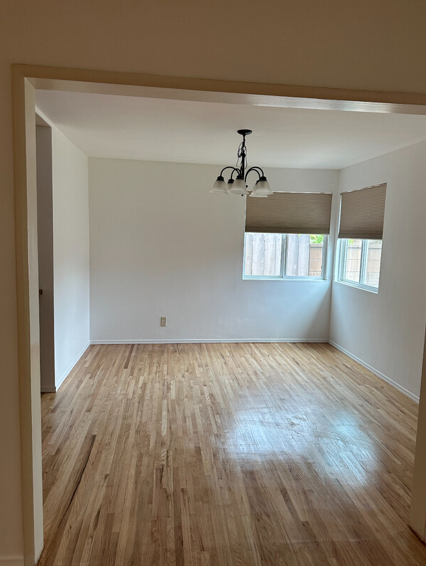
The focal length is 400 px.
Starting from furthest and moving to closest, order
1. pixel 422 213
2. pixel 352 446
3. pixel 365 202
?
pixel 365 202
pixel 422 213
pixel 352 446

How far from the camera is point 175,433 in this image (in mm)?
3142

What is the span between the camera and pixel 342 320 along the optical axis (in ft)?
18.4

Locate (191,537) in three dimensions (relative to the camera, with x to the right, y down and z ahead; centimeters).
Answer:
(-11, 131, 205)

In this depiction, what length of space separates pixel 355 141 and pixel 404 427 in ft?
8.89

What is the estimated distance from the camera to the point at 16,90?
1671 mm

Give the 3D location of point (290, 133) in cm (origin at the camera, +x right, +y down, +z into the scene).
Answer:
(72, -139, 375)

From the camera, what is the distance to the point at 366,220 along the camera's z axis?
500cm

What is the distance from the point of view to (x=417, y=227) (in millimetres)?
3942

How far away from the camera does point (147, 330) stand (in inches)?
226

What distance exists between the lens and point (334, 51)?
180cm

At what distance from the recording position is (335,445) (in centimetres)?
302

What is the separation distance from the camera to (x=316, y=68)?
1.80 meters

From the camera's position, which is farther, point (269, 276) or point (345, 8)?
point (269, 276)

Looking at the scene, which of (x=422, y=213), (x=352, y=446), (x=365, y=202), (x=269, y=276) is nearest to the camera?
(x=352, y=446)

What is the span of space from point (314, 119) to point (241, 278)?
2872 mm

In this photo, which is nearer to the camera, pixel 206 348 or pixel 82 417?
pixel 82 417

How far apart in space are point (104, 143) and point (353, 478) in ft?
13.1

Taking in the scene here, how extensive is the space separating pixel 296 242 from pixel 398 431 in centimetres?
323

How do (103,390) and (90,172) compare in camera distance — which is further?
(90,172)

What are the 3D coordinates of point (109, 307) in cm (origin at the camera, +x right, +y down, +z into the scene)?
(-144, 35, 564)

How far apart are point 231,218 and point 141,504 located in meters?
4.08

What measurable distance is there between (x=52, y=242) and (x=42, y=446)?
185 cm
